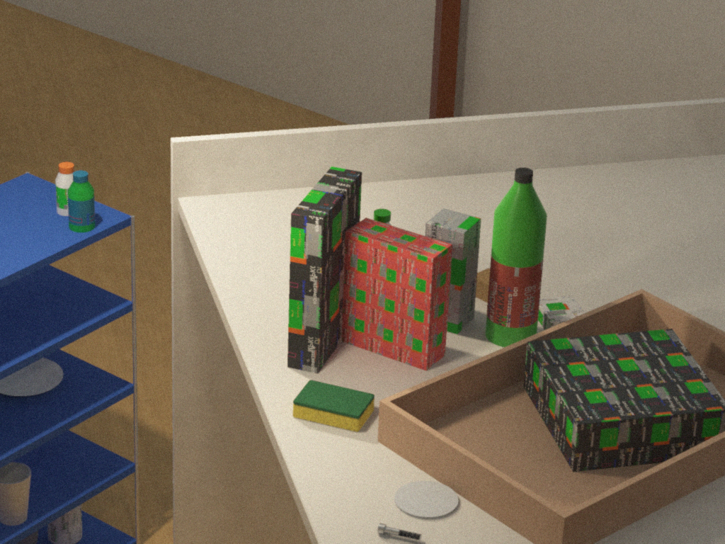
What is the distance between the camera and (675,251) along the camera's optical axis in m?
3.90

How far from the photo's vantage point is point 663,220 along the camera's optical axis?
4014 mm

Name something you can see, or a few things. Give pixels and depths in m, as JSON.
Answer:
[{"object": "box", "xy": [621, 398], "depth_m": 3.259}, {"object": "bolt", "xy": [397, 532], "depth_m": 3.058}]

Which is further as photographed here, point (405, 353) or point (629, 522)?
point (405, 353)

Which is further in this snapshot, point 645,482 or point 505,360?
point 505,360

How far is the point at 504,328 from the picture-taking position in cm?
354.8

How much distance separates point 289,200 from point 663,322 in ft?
2.71

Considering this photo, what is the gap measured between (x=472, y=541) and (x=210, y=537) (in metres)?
1.45

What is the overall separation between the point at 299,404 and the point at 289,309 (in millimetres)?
181

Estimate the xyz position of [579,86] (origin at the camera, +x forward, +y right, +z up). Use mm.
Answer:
(6030, 623, 534)

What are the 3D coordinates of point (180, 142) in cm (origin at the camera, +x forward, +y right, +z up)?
(396.9, -34.4, 24.5)

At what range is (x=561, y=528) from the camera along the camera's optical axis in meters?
3.00

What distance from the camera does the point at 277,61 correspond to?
674.3 centimetres

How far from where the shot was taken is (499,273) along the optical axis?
138.15 inches

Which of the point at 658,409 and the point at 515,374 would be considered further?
the point at 515,374

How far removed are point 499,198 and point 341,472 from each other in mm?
1017

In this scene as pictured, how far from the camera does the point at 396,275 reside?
11.286 ft

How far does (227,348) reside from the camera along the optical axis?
13.808 ft
